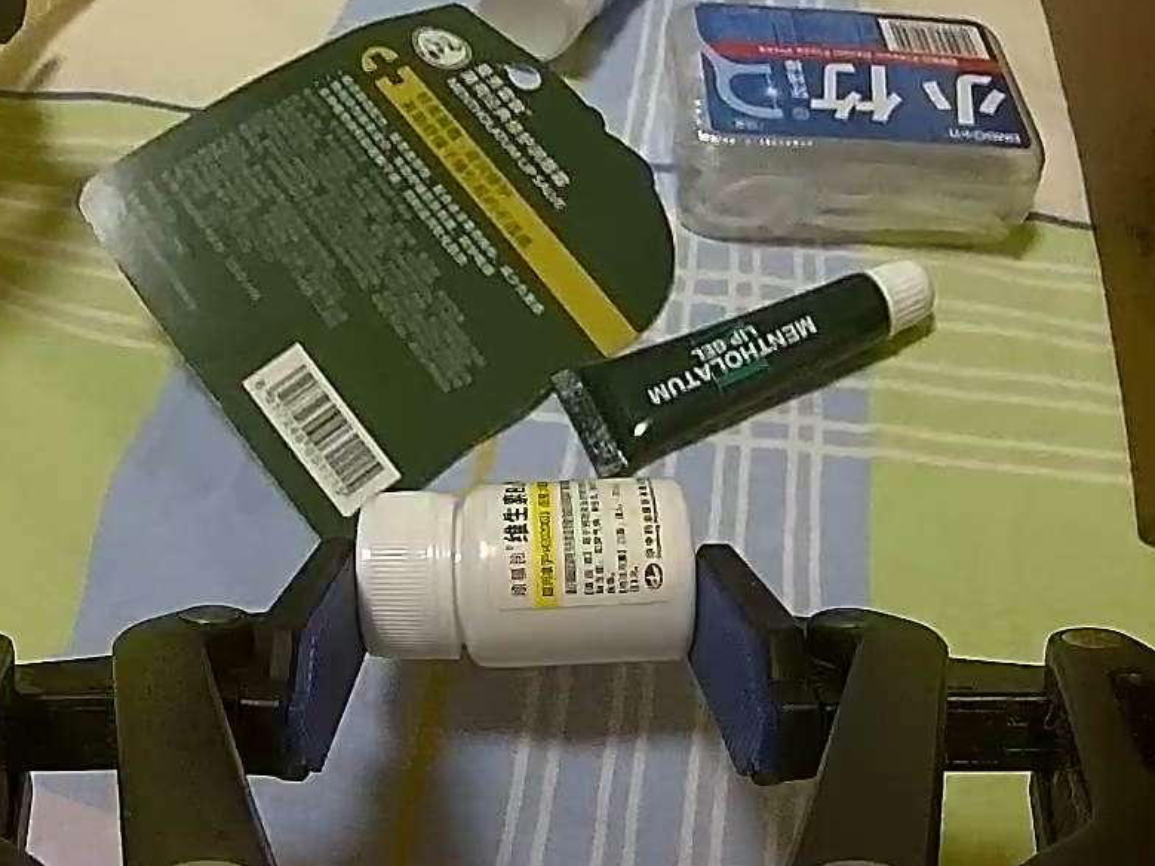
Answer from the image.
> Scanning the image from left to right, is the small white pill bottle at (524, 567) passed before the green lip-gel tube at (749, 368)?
yes
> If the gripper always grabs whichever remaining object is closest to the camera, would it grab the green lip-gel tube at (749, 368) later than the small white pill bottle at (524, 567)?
yes
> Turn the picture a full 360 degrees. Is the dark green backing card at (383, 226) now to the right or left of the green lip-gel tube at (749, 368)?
left
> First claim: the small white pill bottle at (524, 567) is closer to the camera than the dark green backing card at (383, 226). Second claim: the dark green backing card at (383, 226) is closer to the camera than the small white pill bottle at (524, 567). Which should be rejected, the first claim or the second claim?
the second claim
